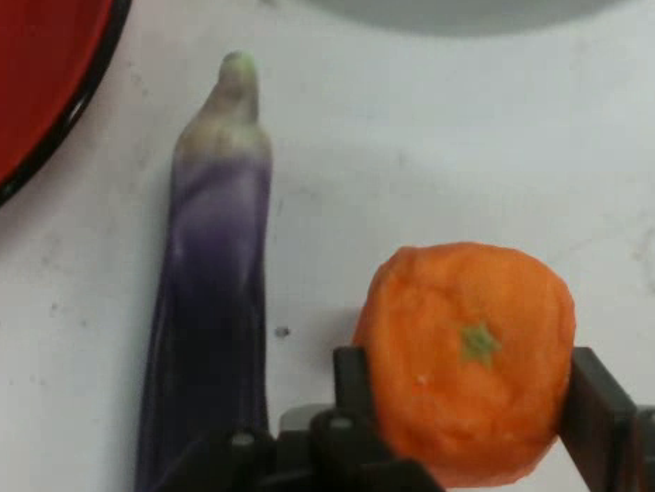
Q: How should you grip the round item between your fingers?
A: Gently, without squeezing too hard.
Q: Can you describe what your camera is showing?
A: I see a purple eggplant and an orange fruit on a white, slightly marked surface, with the fruit between my dark gripper fingers and part of a red, black-rimmed object in the corner.
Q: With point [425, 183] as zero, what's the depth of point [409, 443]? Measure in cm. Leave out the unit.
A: -10.3
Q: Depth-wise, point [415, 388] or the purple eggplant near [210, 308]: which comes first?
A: point [415, 388]
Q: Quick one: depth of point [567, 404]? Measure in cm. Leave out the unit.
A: 17.1
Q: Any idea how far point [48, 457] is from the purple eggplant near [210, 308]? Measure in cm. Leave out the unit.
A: 7.5
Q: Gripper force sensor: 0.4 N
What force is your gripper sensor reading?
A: My gripper force sensor reads 0.4 N.
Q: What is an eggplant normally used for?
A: It is normally cooked and eaten as a vegetable.
